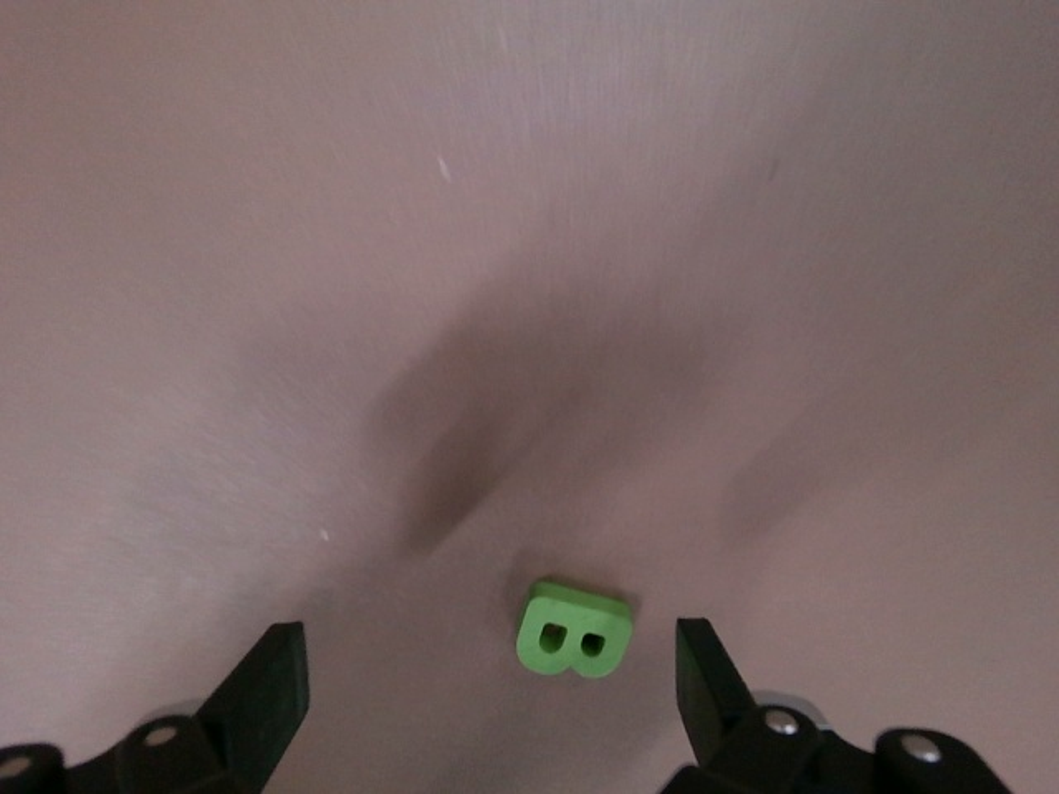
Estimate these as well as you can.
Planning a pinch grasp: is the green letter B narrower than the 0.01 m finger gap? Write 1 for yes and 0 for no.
0
